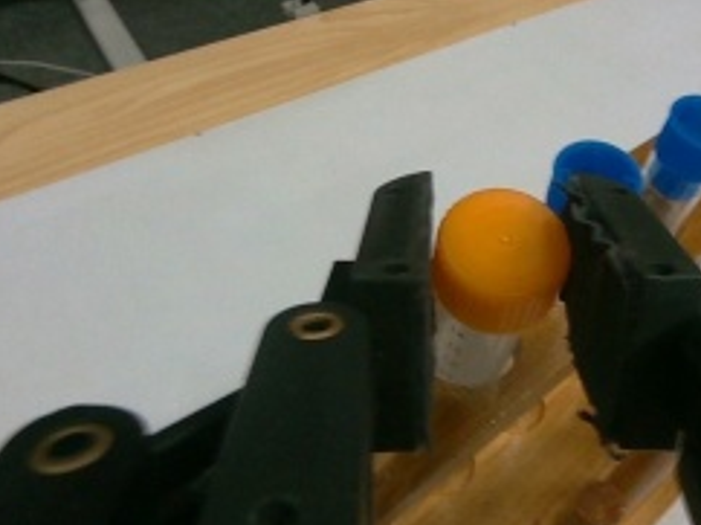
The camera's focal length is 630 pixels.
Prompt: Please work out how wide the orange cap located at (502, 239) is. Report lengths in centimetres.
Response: 1.8 cm

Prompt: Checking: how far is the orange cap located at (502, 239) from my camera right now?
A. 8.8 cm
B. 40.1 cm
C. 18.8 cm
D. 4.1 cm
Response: A.

